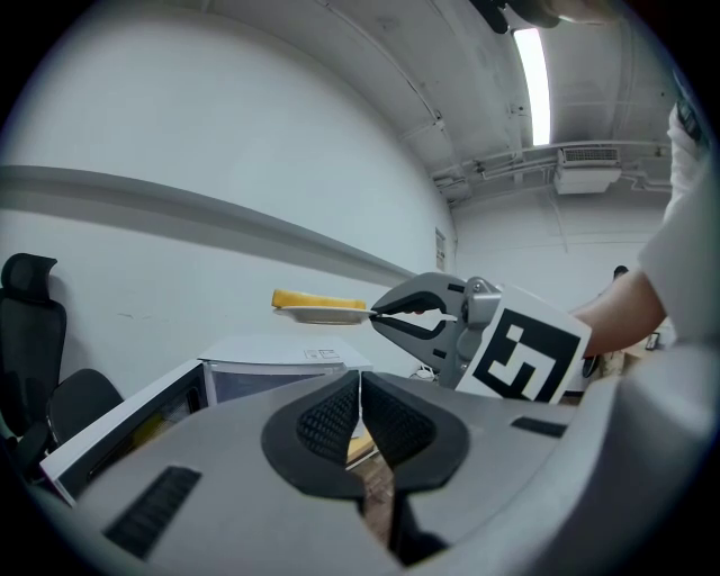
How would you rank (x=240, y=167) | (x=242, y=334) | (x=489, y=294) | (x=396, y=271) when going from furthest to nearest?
(x=396, y=271), (x=242, y=334), (x=240, y=167), (x=489, y=294)

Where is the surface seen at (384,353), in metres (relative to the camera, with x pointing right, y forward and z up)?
(0.244, 1.541, -0.625)

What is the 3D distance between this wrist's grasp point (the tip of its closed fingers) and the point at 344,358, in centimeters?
39.6

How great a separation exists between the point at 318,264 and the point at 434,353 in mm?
1006

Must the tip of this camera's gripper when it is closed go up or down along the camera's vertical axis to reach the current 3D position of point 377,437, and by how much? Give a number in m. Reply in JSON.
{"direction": "down", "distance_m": 0.040}

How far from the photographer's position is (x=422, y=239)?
6.005 ft

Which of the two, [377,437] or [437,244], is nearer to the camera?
[377,437]

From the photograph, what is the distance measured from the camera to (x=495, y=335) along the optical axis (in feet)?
0.300

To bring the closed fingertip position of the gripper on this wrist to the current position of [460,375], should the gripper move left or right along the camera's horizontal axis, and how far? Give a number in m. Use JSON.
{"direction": "right", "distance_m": 0.079}

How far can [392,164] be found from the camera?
1476mm

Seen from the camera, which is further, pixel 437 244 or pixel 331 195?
pixel 437 244

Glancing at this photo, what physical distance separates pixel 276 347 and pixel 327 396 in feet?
1.574

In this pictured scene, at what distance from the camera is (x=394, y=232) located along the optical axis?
4.668 ft

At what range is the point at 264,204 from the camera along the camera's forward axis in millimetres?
674

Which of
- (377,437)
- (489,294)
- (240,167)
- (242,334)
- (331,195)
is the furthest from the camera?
(331,195)

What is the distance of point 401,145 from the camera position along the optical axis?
1662mm

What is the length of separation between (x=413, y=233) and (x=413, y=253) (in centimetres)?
22.6

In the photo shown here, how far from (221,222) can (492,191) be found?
364.0 centimetres

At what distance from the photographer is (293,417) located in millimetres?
57

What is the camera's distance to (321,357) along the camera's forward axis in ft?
1.478

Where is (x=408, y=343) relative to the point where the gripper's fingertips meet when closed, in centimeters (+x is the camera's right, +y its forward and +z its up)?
(4.5, 5.9, -0.5)

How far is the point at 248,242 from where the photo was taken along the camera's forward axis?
766 millimetres

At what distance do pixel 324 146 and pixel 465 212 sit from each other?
113.01 inches

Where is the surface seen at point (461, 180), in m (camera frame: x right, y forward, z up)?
(1.632, 2.174, 1.706)

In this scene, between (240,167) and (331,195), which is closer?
(240,167)

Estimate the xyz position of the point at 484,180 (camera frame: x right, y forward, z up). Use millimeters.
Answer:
(2039, 2104, 1750)

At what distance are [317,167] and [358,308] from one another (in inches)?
40.76
